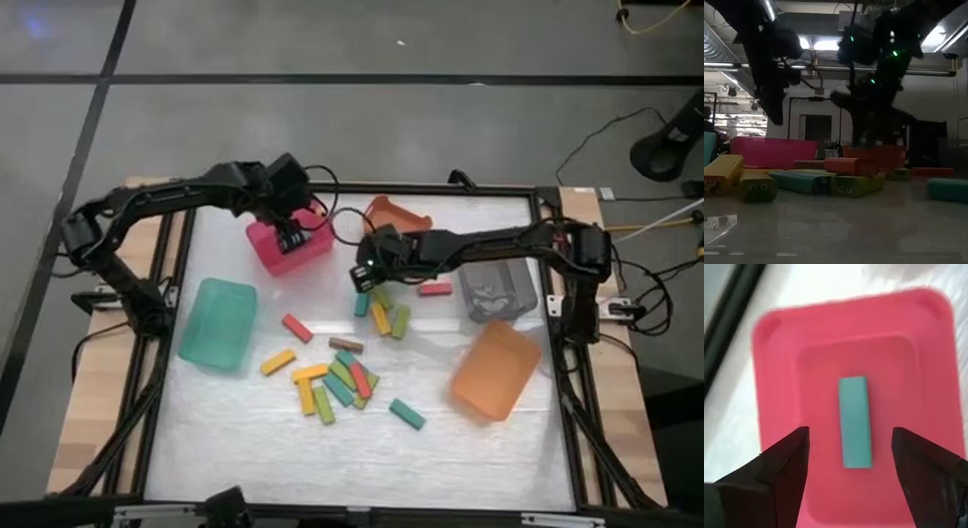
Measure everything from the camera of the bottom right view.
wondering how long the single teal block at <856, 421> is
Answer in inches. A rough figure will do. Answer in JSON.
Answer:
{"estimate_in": 3}
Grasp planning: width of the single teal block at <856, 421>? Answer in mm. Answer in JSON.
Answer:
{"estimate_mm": 24}
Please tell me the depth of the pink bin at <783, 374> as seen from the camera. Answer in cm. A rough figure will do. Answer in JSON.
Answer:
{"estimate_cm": 21}
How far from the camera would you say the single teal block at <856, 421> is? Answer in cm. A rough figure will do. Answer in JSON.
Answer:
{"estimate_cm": 20}
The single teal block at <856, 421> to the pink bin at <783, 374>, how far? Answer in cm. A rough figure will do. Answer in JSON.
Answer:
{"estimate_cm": 8}
